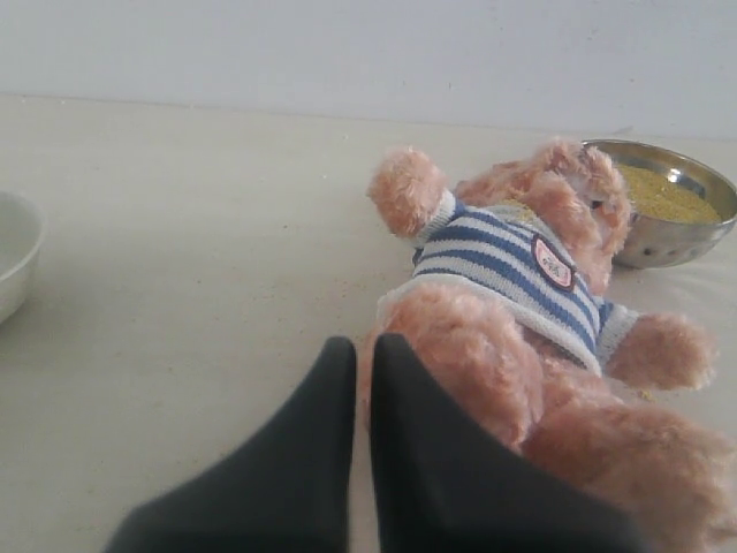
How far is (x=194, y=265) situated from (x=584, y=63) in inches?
19.07

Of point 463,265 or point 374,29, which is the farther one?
point 374,29

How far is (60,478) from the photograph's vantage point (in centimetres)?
28.1

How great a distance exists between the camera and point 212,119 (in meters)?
0.651

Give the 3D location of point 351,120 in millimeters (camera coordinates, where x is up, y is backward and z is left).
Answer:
(156, -677, 17)

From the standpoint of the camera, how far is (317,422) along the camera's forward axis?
0.287ft

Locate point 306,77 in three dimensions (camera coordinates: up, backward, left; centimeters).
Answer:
(19.8, -64.9, 6.8)

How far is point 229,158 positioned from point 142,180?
89 millimetres

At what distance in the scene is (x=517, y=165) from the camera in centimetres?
38.7

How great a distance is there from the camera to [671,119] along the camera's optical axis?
685mm

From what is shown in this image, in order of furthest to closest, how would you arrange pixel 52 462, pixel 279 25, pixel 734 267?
pixel 279 25 → pixel 734 267 → pixel 52 462

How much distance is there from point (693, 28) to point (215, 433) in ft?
2.063

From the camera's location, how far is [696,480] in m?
0.177

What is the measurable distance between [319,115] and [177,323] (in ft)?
1.240

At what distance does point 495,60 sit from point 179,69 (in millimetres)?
356

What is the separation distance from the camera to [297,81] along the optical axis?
0.652 m

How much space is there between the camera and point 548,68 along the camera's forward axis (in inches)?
25.36

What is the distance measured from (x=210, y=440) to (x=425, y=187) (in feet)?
0.587

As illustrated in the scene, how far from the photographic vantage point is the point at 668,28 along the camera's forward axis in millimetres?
615

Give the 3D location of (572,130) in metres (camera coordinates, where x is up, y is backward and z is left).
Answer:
(0.146, -0.695, -0.252)

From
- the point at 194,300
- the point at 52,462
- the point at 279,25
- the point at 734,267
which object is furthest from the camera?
the point at 279,25

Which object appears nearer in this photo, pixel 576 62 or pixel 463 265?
pixel 463 265

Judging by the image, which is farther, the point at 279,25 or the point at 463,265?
the point at 279,25
